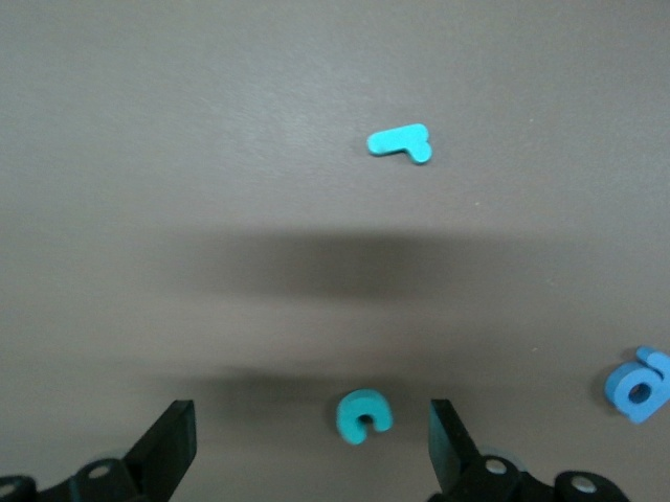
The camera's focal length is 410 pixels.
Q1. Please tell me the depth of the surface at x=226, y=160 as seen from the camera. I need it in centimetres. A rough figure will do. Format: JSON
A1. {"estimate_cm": 18}

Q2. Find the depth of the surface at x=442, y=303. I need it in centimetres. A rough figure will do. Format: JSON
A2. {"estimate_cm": 19}

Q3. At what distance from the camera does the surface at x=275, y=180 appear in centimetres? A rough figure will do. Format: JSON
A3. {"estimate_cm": 18}

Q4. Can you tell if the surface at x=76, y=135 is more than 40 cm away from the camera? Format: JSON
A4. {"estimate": false}

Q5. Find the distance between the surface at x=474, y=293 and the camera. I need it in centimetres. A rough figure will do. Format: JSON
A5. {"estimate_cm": 19}

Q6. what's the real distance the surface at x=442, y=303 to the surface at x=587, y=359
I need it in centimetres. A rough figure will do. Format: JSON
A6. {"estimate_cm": 8}

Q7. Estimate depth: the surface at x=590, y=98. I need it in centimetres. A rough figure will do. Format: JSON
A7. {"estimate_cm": 17}

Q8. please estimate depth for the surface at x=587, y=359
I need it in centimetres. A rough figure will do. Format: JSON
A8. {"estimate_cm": 19}

